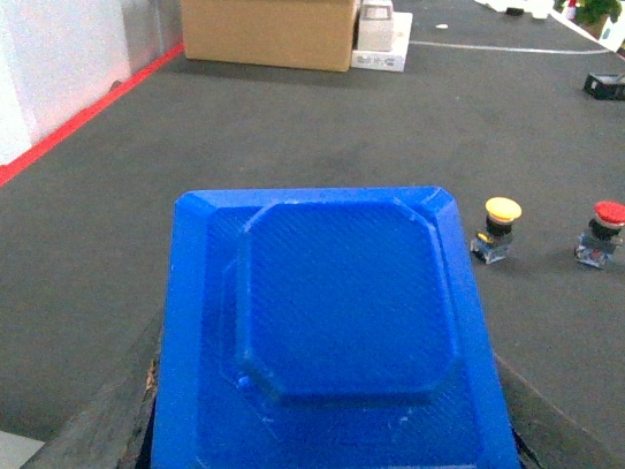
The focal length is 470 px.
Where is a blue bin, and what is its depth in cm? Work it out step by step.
Location: (327, 342)
Edges: (165, 327), (485, 327)
Size in the image = 485 - 165 = 320 px
Actual size ≈ 4.6 cm
Depth = focal length × actual size / size in the image = 470 × 4.6 / 320 = 6.8 cm
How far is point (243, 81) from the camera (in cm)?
119.4
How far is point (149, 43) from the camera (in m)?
1.31
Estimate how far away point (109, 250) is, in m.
0.62
